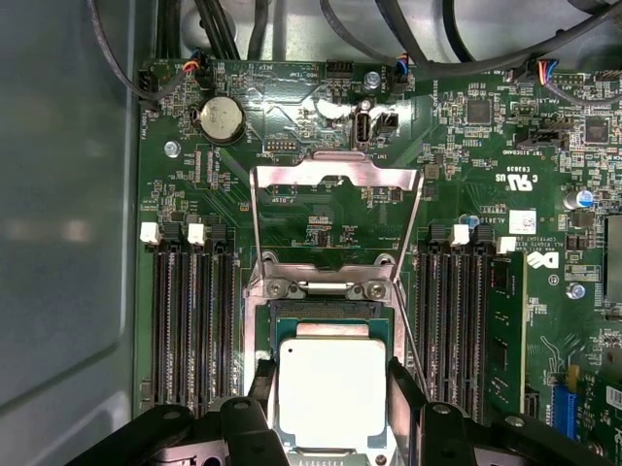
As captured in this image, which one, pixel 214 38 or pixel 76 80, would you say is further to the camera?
pixel 214 38

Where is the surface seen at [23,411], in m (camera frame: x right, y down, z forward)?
(-0.086, 0.051, 0.115)

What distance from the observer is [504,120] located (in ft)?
0.605

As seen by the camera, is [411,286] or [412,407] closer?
[412,407]

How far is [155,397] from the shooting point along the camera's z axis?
179 mm

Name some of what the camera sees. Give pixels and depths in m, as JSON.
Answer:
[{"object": "socket", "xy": [329, 316], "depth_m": 0.153}, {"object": "chip", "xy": [331, 388], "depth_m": 0.144}]

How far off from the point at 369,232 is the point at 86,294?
0.402ft

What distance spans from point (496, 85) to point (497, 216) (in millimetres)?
63

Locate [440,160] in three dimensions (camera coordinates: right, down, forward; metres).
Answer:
(0.063, -0.038, 0.183)

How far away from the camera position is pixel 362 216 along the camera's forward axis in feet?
0.601

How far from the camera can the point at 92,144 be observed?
0.148 metres

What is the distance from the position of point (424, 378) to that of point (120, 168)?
0.557 ft

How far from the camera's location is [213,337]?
0.181 m

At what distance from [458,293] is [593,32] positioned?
0.147 m

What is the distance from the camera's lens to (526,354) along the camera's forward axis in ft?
0.605

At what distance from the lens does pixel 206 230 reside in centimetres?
17.5

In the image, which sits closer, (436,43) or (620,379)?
(620,379)

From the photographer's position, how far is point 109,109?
0.159 m
